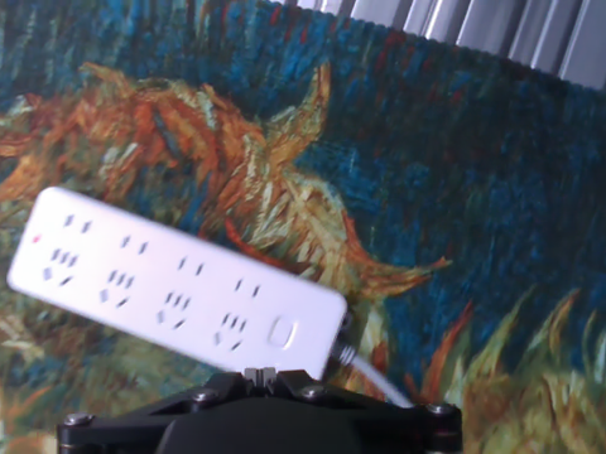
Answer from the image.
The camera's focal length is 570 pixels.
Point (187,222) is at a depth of 41.9 centimetres.
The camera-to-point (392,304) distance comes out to 42.3 centimetres.
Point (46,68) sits 41.8 centimetres from the camera.
